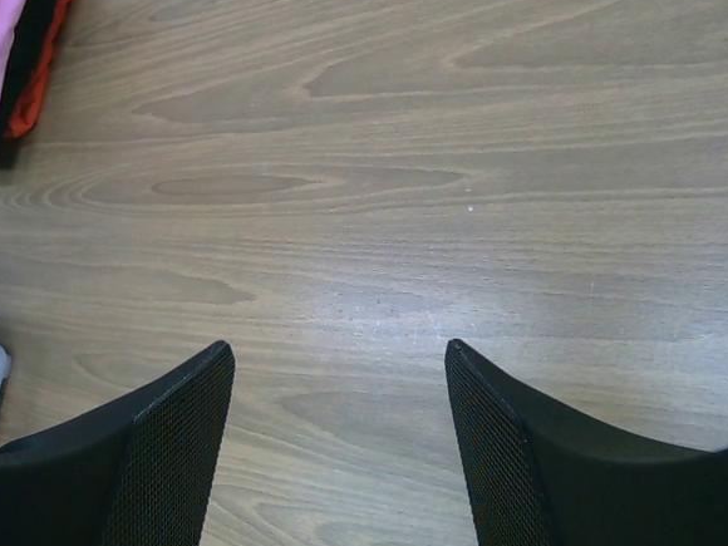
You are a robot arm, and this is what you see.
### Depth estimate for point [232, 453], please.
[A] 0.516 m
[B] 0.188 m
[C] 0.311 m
C

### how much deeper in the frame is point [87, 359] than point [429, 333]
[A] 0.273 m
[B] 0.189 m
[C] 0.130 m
C

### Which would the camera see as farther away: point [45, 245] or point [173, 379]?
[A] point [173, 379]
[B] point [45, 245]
B

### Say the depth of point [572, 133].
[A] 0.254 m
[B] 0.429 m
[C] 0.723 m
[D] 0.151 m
A

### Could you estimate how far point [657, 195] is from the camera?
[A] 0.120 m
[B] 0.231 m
B

